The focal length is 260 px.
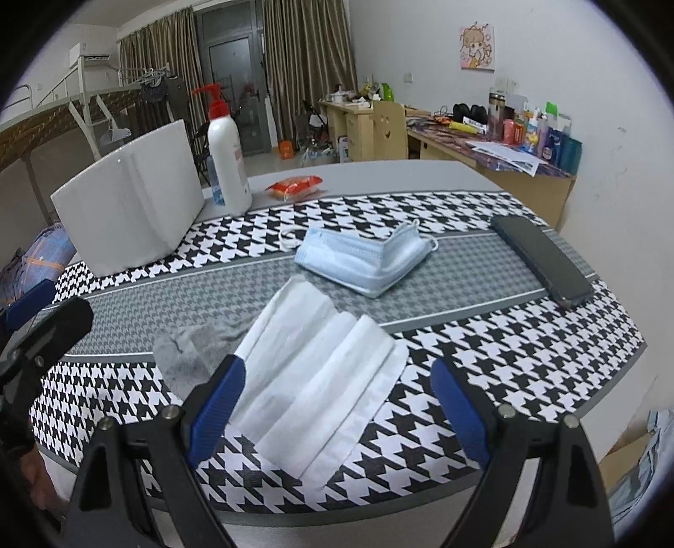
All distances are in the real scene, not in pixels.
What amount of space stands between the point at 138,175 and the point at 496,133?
118.9 centimetres

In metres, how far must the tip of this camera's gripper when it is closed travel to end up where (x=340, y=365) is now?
0.029

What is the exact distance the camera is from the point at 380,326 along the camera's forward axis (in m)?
0.194

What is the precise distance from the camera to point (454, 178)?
16.41 inches

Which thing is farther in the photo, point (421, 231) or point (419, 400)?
point (421, 231)

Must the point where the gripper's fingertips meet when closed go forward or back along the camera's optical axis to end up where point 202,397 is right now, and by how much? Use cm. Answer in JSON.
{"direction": "back", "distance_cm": 5.1}

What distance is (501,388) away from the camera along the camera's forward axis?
146 millimetres

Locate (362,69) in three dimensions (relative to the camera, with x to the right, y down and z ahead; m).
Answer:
(0.309, -2.735, 2.376)

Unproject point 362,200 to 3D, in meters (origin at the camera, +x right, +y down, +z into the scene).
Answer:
(0.036, -0.121, 0.348)

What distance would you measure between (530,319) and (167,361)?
0.300m

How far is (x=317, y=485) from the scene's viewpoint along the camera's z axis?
113 mm

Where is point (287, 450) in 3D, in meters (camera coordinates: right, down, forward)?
(-0.028, 0.092, 0.123)

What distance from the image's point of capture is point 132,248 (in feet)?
0.826

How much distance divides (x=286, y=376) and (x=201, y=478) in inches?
3.66

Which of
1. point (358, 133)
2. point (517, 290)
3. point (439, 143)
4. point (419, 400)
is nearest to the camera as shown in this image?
point (419, 400)

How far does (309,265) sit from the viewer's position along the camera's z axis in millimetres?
235

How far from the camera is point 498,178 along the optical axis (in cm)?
54.2

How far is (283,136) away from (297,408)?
3.692 metres

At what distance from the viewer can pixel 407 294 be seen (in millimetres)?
217

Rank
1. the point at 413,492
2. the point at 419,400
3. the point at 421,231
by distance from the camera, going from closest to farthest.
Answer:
1. the point at 413,492
2. the point at 419,400
3. the point at 421,231

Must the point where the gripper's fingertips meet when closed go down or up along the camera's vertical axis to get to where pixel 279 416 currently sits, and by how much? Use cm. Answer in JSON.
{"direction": "down", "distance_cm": 3.8}

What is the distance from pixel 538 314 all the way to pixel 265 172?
2.985m

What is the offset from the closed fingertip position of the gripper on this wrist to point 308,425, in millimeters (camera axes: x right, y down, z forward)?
(-18, 43, 4)

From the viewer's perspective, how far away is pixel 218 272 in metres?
0.254

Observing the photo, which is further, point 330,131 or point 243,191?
point 330,131

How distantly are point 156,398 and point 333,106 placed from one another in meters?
2.511

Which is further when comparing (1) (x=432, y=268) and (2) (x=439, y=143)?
(2) (x=439, y=143)
